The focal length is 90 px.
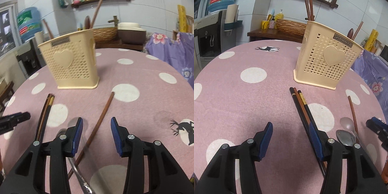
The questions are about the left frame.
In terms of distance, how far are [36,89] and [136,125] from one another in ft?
1.217

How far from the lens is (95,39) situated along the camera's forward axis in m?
0.709

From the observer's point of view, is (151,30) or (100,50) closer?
(100,50)

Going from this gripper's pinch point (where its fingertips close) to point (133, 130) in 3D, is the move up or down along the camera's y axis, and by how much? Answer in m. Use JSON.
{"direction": "down", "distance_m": 0.027}

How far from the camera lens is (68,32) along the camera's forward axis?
86.0 centimetres

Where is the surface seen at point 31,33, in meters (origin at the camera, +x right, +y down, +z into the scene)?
(-0.687, -0.667, 0.599)

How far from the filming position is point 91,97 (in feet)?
0.765

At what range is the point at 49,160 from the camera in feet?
0.408

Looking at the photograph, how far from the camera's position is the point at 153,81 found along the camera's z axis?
0.244 metres

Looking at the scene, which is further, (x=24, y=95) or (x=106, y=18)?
(x=106, y=18)

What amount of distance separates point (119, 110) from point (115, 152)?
3.57 inches

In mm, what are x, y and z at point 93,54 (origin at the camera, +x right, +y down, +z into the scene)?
(-10, -107, 212)

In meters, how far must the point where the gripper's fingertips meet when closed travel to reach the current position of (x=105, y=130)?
0.044

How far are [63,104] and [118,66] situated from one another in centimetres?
24.3

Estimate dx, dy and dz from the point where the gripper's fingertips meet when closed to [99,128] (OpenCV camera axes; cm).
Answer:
(0.4, 2.4, 3.8)

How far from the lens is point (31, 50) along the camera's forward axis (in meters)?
0.638

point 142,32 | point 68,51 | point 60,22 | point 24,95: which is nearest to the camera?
point 68,51

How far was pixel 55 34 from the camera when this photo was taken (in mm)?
755

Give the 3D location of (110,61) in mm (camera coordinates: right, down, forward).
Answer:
(59, -157, 382)

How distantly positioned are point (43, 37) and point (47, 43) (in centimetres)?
74.3

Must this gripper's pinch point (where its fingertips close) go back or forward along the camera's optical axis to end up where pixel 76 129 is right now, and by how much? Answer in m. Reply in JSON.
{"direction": "back", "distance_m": 0.037}

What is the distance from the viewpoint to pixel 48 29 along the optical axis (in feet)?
0.657

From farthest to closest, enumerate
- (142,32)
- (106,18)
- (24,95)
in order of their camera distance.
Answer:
1. (106,18)
2. (142,32)
3. (24,95)

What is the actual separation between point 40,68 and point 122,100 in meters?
0.953

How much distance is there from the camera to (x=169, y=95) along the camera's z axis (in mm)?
192

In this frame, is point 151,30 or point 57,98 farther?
point 151,30

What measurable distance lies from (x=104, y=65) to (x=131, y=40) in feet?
1.460
